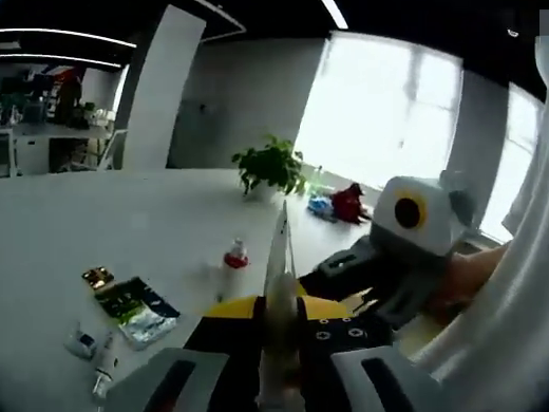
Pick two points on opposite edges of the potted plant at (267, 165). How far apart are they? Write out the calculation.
Real size ≈ 35.2 cm
Endpoints: (238, 170), (301, 161)
Size in pixels = √((301 - 238)² + (170 - 161)²) = 64 px
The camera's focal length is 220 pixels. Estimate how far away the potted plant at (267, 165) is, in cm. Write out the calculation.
Distance from the camera = focal length × real size / size in pixels = 220 × 35.2 / 64 = 121.0 cm
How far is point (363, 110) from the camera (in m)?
2.29
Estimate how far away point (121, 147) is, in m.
2.38
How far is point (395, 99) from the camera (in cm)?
207.3
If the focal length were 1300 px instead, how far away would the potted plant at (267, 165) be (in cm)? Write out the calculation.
Distance from the camera = focal length × real size / size in pixels = 1300 × 35.2 / 64 = 715.0 cm
